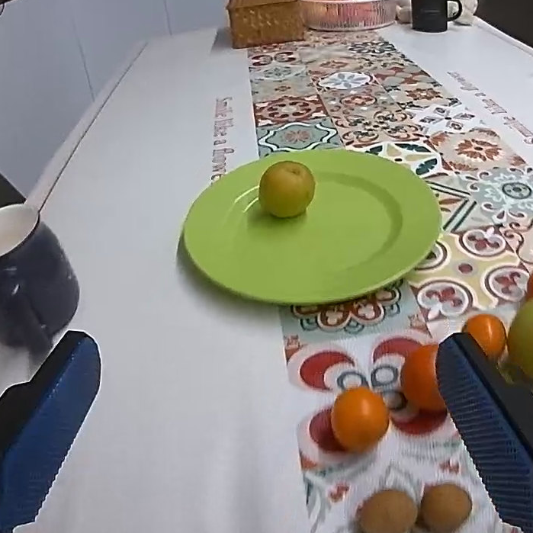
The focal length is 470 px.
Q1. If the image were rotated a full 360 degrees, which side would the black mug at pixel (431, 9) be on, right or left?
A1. Right

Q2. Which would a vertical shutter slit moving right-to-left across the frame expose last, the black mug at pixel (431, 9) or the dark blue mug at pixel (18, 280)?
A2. The dark blue mug

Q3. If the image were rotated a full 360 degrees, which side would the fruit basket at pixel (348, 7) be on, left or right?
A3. Right

